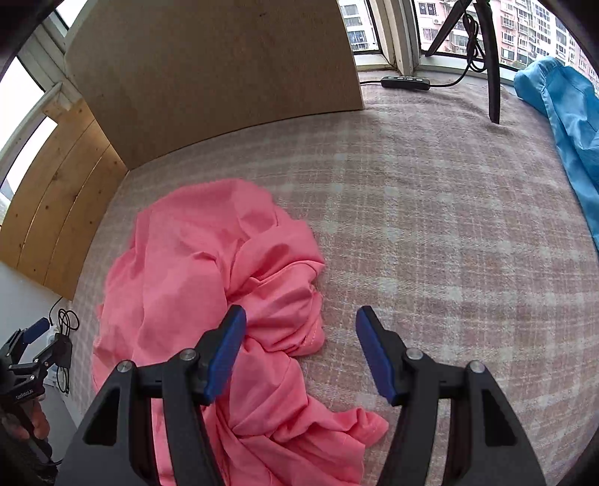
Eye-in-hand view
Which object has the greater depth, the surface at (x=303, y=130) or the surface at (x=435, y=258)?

surface at (x=303, y=130)

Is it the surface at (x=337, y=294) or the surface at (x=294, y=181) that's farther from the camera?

surface at (x=294, y=181)

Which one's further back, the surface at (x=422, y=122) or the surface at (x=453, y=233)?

surface at (x=422, y=122)

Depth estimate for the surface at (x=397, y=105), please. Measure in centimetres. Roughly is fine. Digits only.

23

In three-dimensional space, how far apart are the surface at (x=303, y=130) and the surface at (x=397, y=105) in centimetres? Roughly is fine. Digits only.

13

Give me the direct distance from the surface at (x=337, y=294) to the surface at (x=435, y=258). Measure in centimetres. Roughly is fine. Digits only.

8

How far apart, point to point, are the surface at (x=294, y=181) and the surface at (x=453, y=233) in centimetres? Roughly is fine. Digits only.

15

